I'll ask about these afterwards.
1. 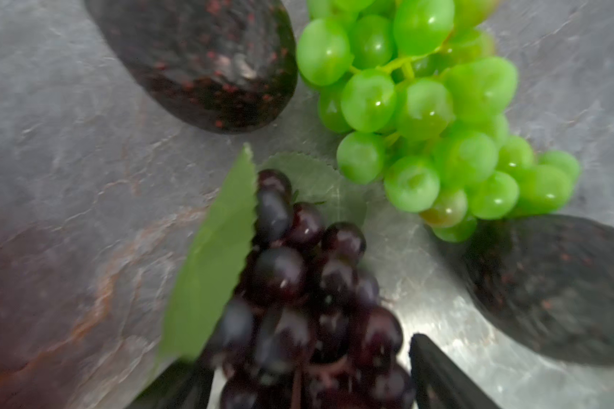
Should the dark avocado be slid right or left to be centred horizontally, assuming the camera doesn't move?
right
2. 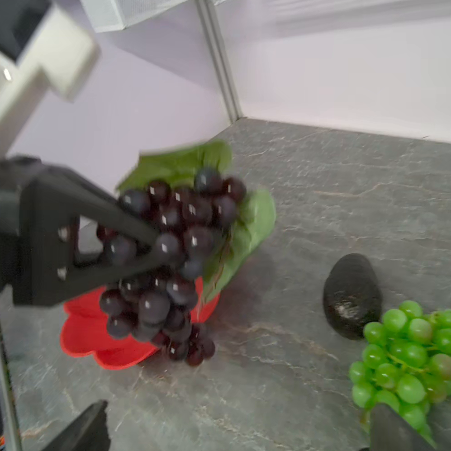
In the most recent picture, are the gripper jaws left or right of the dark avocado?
left
